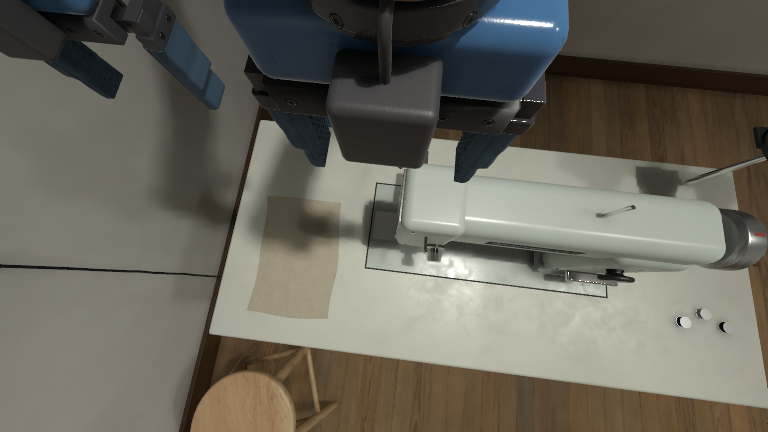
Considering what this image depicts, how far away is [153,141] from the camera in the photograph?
0.810 m

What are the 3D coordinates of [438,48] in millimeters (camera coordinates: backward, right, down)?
(-76, 15, -46)

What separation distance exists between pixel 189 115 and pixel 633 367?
1.353m

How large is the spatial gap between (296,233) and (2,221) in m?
0.533

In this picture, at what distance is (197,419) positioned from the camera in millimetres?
779

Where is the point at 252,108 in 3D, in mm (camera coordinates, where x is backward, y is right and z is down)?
(-1313, -625, -511)

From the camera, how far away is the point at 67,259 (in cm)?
62.7

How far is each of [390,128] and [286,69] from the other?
0.141ft

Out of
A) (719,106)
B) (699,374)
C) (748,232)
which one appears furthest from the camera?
(719,106)

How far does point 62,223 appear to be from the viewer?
2.001 ft

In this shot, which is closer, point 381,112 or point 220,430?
point 381,112

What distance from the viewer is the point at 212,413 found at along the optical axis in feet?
2.571

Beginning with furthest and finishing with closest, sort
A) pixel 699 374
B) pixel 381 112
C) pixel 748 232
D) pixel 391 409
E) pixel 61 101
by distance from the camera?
pixel 391 409 > pixel 61 101 > pixel 699 374 > pixel 748 232 > pixel 381 112

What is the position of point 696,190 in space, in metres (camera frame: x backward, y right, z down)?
(-0.594, 0.672, -0.055)

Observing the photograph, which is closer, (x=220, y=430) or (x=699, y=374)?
(x=699, y=374)

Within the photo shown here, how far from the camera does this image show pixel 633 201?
0.345 metres

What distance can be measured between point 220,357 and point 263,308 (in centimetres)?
95.1

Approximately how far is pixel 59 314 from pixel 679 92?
8.726 ft

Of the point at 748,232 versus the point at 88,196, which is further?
the point at 88,196

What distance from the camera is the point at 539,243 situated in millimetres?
349

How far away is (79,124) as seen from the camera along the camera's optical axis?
2.034 ft

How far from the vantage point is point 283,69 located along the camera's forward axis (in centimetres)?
9.2

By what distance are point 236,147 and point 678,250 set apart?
54.61 inches
